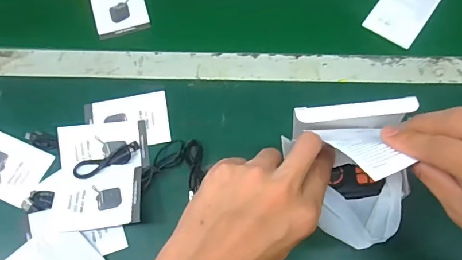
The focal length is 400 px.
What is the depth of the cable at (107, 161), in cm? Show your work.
Opposite edges: (72, 171), (140, 145)
Actual span ≈ 8.5 cm
Span in pixels = √((140 - 72)² + (171 - 145)²) = 73 px
Distance = focal length · actual span / span in pixels = 400 · 8.5 / 73 = 46.6 cm
